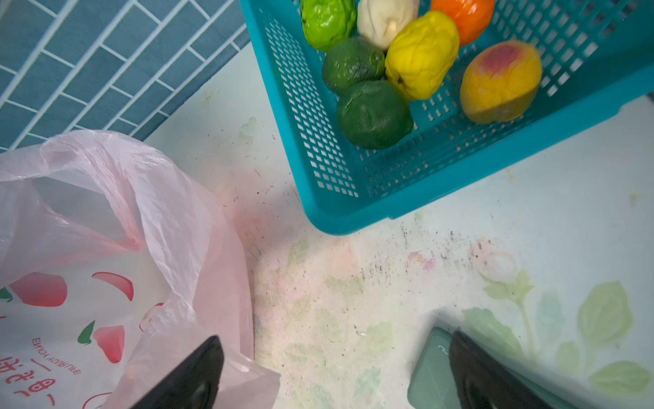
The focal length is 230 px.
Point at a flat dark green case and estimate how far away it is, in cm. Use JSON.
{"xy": [431, 375], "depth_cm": 21.2}
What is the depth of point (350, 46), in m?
0.253
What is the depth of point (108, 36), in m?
0.363
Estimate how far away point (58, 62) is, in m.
0.368
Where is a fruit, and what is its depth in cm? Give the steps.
Location: (406, 63)
Endpoints: (394, 38), (448, 70)
Size in the image = sqrt((448 - 394)^2 + (70 - 38)^2) = 63 px
True size: about 6.3 cm
Distance from the camera = focal length * true size / size in the image = 230 * 6.3 / 63 = 23.0 cm
